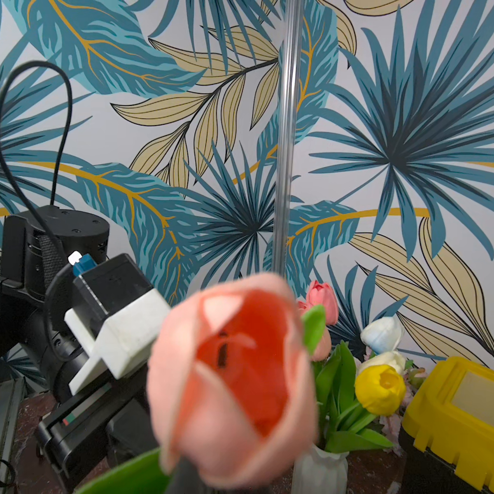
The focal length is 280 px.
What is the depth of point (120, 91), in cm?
59.1
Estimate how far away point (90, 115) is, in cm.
57.8
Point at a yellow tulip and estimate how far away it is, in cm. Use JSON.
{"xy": [380, 388], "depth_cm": 21.8}
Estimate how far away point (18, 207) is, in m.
0.564
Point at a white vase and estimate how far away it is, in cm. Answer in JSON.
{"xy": [320, 467], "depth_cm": 30.7}
